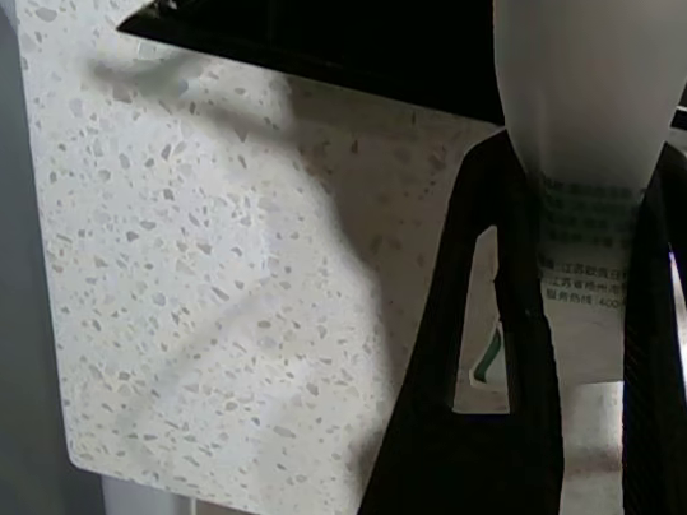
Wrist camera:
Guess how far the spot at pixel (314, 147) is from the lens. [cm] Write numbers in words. Twenty-one centimetres.
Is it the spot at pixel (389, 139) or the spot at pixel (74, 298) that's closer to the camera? The spot at pixel (389, 139).
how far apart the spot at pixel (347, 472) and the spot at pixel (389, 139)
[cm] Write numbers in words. Twelve centimetres.
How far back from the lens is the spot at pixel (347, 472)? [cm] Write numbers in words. Twenty-eight centimetres.
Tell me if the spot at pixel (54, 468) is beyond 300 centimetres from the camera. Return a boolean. False
